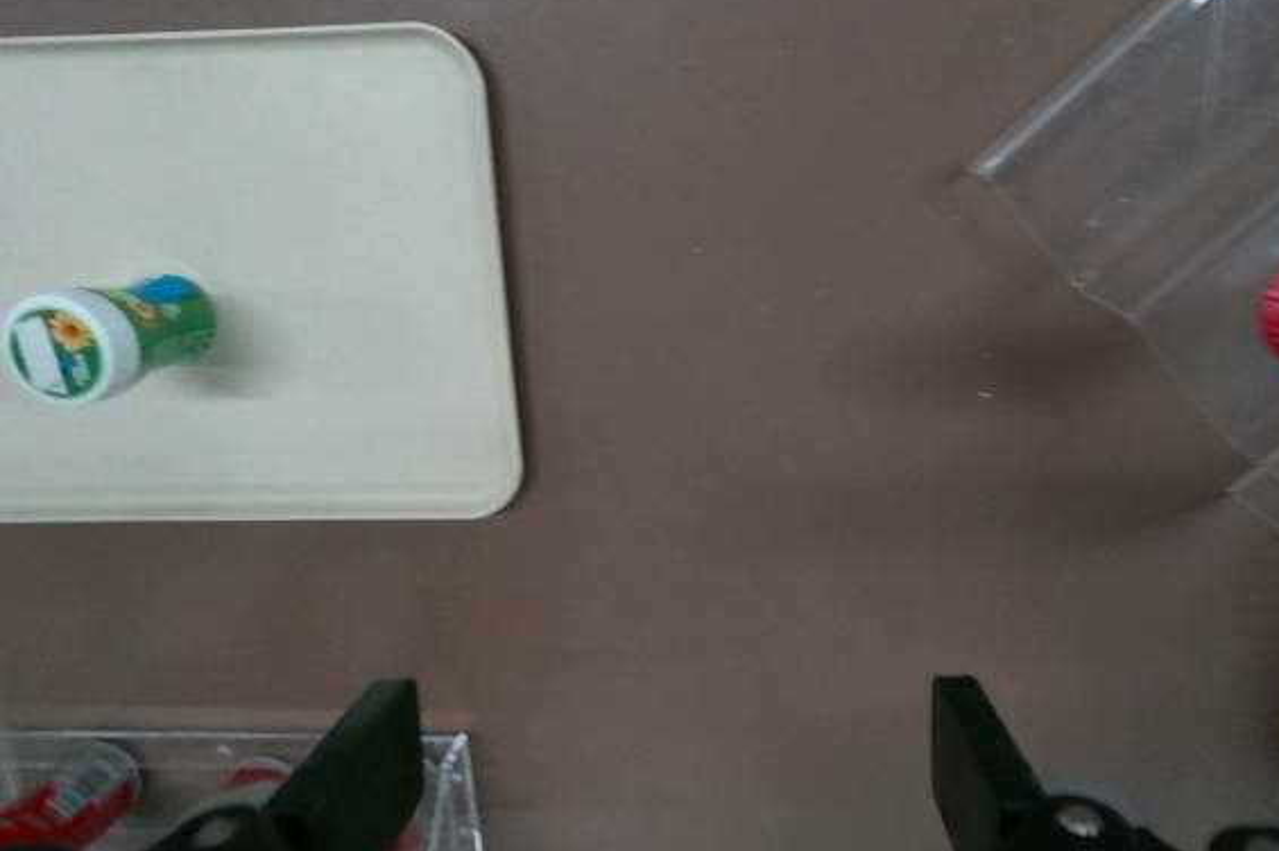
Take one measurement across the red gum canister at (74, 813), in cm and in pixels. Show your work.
Actual size ≈ 4.7 cm
Opposite edges: (47, 779), (95, 839)
Size in pixels = √((95 - 47)² + (839 - 779)²) = 77 px
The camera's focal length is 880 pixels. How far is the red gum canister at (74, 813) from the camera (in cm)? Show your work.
Distance = focal length × actual size / size in pixels = 880 × 4.7 / 77 = 53.7 cm
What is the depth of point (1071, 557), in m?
0.505
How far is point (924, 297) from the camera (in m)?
0.468
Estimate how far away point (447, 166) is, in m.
0.458
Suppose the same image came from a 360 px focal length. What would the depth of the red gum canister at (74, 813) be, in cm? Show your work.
Distance = focal length × actual size / size in pixels = 360 × 4.7 / 77 = 22.0 cm
